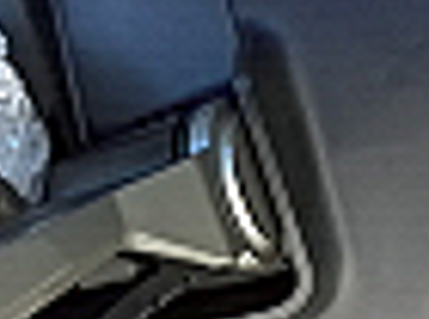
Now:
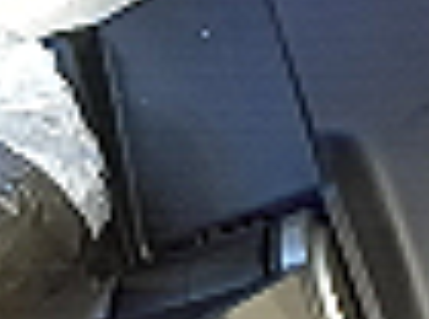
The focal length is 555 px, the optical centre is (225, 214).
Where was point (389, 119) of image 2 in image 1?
[302, 7]
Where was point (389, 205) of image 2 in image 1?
[300, 93]
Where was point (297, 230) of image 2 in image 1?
[208, 117]
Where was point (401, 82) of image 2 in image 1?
out of view
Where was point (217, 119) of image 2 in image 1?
[149, 7]
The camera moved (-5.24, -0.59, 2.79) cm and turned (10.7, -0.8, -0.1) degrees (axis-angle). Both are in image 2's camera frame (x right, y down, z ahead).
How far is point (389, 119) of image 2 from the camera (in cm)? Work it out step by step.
Match in image 1: (302, 7)
Lens distortion: small
Without the rotation = (302, 7) rotated by (-10.7, 0.8, 0.1) degrees = (306, 118)
Shift in x = 306 - 389 = -83 px
Pixels from centre = 306 - 225 = 81 px
Depth = (focal length * move right - pixels from centre * move ahead) / shift = (555 * (-5.24) - 81 * 2.79) / (-83) = (-2908.2 - 225.99) / (-83) = -3134.19 / (-83) = 37.8 cm
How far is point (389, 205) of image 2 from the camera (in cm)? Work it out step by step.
Match in image 1: (300, 93)
Lens distortion: small
Without the rotation = (300, 93) rotated by (-10.7, 0.8, 0.1) degrees = (306, 199)
Shift in x = 306 - 389 = -83 px
Pixels from centre = 306 - 225 = 81 px
Depth = (focal length * move right - pixels from centre * move ahead) / shift = (555 * (-5.24) - 81 * 2.79) / (-83) = (-2908.2 - 225.99) / (-83) = -3134.19 / (-83) = 37.8 cm
